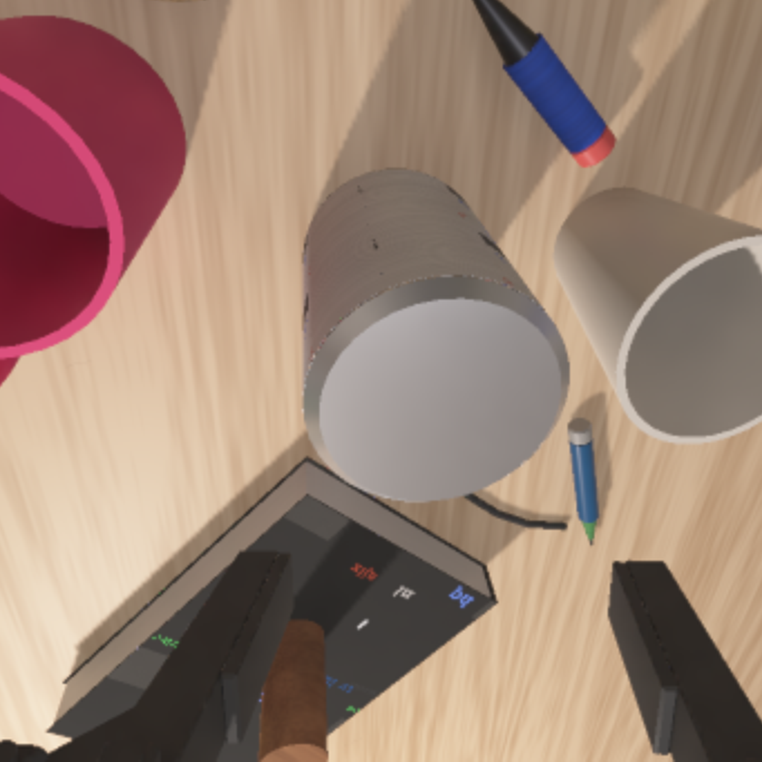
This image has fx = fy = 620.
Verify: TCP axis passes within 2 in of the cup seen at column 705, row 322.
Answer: no
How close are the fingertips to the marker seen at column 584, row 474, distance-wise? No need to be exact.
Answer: About 0.22 m from the marker seen at column 584, row 474.
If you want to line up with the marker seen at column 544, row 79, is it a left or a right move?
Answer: Right, as far as I can tell.
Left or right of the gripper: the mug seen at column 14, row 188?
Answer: Left!
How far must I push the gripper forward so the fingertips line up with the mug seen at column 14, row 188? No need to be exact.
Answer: 0.11 m.
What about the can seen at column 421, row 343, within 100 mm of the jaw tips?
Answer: yes
